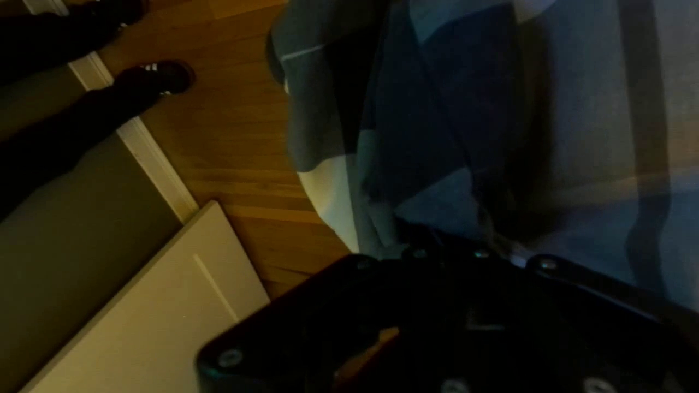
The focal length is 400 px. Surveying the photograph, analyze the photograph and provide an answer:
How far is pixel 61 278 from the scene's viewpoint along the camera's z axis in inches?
56.07

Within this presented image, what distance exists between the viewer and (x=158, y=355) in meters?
1.61

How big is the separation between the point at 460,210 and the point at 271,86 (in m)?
1.15

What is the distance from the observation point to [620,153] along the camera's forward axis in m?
0.16

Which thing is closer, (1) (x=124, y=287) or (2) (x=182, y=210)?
(1) (x=124, y=287)

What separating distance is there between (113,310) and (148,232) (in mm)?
394

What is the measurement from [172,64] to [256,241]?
0.88 m

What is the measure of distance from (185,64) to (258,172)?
44.6cm

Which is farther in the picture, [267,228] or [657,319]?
[267,228]

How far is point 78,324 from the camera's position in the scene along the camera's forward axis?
146.7 centimetres

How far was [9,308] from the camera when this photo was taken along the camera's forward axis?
4.265ft

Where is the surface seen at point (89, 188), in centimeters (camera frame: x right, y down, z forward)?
(-97.0, -3.8, 148.6)

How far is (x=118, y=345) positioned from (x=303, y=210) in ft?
2.69

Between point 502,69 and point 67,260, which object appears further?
point 67,260

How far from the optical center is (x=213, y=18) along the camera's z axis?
1.14m

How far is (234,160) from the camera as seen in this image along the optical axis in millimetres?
1546

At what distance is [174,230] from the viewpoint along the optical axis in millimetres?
1815

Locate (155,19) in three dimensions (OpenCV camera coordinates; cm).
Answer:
(-60.9, -55.4, 124.4)

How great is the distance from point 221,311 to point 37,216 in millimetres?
865

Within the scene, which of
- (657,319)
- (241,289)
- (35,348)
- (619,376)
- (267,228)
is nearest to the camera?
(619,376)

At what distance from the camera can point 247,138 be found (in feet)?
4.67

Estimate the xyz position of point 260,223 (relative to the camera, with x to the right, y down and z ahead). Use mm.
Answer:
(-403, 112, 1773)

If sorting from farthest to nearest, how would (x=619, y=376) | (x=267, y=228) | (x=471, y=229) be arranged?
(x=267, y=228) > (x=471, y=229) > (x=619, y=376)
